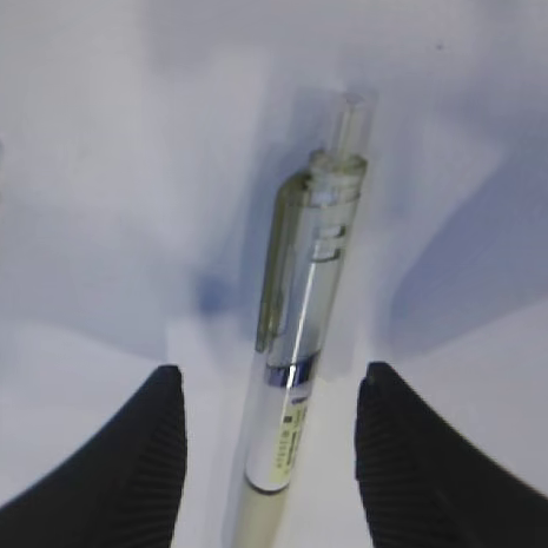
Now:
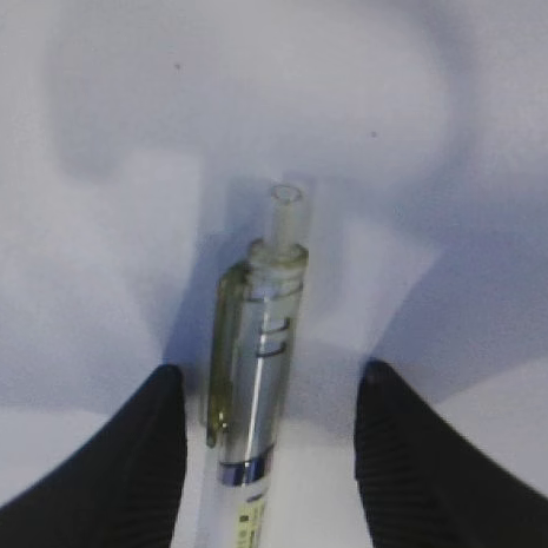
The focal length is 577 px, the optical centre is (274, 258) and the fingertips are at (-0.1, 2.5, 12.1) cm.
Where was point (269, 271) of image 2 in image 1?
[329, 178]
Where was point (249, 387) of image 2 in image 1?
[301, 291]
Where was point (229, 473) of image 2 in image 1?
[276, 375]
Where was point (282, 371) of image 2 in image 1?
[334, 277]
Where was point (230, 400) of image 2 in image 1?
[280, 307]
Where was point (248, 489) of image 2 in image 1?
[293, 391]
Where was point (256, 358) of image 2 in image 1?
[309, 264]
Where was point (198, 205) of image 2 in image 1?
[264, 111]
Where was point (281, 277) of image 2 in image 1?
[340, 184]
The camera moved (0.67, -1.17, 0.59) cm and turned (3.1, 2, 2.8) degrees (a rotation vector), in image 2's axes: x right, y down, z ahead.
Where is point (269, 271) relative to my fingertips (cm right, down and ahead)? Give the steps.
In image 1: (329, 178)
Lens distortion: small
Corrected for the turn = (329, 178) rotated by (-3.1, -2, -2.8) degrees = (305, 208)
Shift in y = 208 − 271 = -63 px
Pixels from centre = 208 − 258 = -50 px
Depth = (focal length × move down − pixels from centre × move ahead) / shift = (577 × (-1.17) − (-50) × 0.59) / (-63) = (-675.09 − (-29.5)) / (-63) = -645.59 / (-63) = 10.2 cm
Right of the camera = (x − centre x) × depth / focal length = (269 − 274) × 10.2 / 577 = -0.1 cm
Down from the camera = (y − centre y) × depth / focal length = (271 − 258) × 10.2 / 577 = 0.2 cm
From the fingertips = (right, down, depth) − fingertips = (-0.1, 0.2, 10.2) − (-0.1, 2.5, 12.1) = (0.0, -2.3, -1.9) cm
Is that point where the fingertips would close? no
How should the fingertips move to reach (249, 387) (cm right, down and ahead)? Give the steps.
In image 1: (301, 291)
Lens distortion: small
Corrected for the turn = (301, 291) rotated by (-3.1, -2, -2.8) degrees = (283, 322)
Shift in y = 322 − 387 = -65 px
Pixels from centre = 322 − 258 = 64 px
Depth = (focal length × move down − pixels from centre × move ahead) / shift = (577 × (-1.17) − 64 × 0.59) / (-65) = (-675.09 − 37.76) / (-65) = -712.85 / (-65) = 11.0 cm
Right of the camera = (x − centre x) × depth / focal length = (249 − 274) × 11.0 / 577 = -0.5 cm
Down from the camera = (y − centre y) × depth / focal length = (387 − 258) × 11.0 / 577 = 2.5 cm
From the fingertips = (right, down, depth) − fingertips = (-0.5, 2.5, 11.0) − (-0.1, 2.5, 12.1) = (-0.4, 0.0, -1.1) cm
Is that point where the fingertips would close? yes
